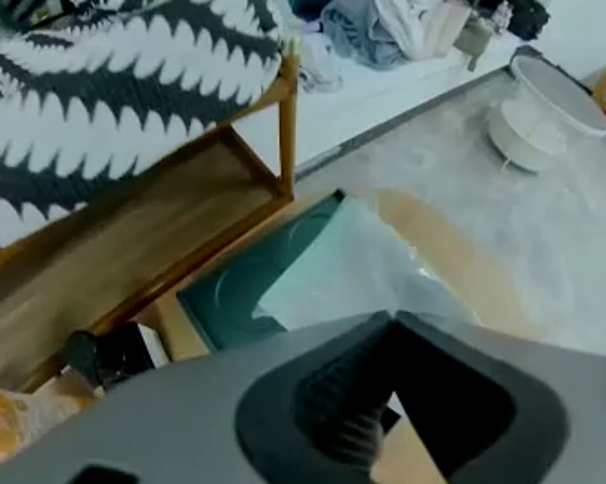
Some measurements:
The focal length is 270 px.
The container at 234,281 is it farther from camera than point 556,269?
No
